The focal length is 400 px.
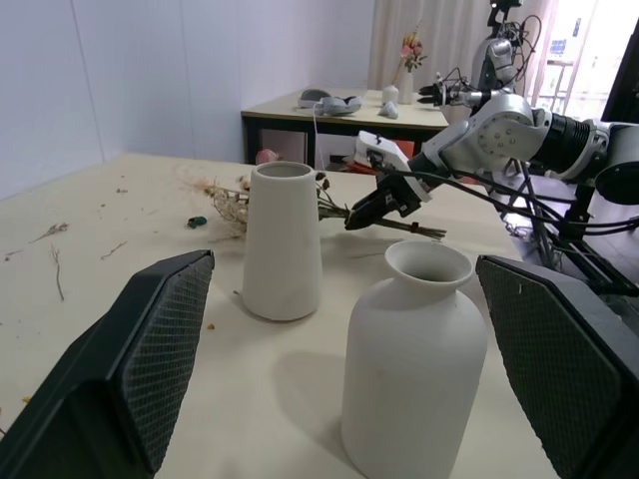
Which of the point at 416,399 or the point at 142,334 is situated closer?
the point at 142,334

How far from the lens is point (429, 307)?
198mm

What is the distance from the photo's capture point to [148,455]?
0.066 metres

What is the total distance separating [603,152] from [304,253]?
1.041ft

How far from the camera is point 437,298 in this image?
20.0 centimetres

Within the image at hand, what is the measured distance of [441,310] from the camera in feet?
0.651

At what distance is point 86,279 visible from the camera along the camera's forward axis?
0.440 m

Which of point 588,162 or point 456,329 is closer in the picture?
point 456,329

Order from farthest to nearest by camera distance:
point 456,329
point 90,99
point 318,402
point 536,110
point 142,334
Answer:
point 90,99
point 536,110
point 318,402
point 456,329
point 142,334

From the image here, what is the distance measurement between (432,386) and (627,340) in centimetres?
14.8

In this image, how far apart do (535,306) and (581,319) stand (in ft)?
0.036

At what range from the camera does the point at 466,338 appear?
198mm

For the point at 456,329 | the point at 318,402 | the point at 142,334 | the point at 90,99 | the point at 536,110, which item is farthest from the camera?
the point at 90,99

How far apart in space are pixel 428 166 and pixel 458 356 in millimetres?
306

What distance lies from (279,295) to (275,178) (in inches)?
4.22

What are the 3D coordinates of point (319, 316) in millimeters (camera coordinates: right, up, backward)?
(0, -73, -387)

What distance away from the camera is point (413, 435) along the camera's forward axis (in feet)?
0.701

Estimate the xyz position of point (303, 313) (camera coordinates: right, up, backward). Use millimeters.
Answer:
(-15, -68, -374)

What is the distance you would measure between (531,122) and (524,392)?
394 millimetres

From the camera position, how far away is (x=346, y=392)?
23.6 cm

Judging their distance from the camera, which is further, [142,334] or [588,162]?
[588,162]

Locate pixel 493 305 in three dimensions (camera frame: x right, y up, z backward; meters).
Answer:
(0.043, -0.016, -0.096)

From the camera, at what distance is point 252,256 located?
0.347 meters
